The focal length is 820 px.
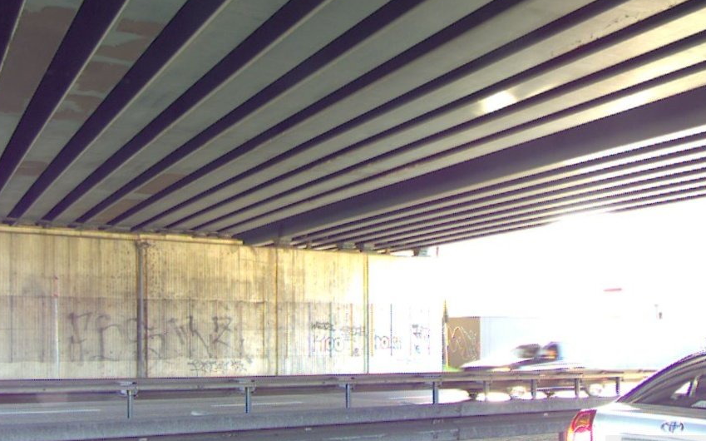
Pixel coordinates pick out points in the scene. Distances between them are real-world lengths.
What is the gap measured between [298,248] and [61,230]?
9.18 m

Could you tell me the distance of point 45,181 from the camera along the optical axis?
2002 centimetres

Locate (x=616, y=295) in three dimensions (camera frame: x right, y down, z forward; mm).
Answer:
(22766, 6545, 75692)

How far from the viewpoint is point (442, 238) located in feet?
114

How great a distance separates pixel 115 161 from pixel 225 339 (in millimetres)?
11862

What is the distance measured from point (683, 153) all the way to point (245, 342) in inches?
623

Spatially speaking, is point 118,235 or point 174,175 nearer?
point 174,175

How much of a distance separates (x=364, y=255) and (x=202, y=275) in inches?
289

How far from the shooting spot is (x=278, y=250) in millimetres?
30467

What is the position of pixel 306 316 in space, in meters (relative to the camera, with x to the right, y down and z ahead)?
(-1.79, 3.47, 31.00)

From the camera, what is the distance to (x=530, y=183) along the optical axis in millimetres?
22515

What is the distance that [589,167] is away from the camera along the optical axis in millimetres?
20990

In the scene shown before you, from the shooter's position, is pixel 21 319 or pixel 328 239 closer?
pixel 21 319

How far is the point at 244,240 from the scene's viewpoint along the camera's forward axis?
2953cm

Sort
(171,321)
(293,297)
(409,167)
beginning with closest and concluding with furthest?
(409,167), (171,321), (293,297)

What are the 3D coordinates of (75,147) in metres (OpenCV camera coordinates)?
(-5.76, -1.48, 16.66)

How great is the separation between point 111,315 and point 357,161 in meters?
11.5

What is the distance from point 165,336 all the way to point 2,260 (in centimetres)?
602

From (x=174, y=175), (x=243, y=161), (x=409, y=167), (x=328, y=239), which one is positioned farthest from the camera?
(x=328, y=239)

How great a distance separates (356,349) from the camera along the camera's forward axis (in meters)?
32.3

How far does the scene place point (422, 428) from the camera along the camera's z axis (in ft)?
21.5

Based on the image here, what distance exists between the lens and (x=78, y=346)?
994 inches

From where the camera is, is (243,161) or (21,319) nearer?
(243,161)
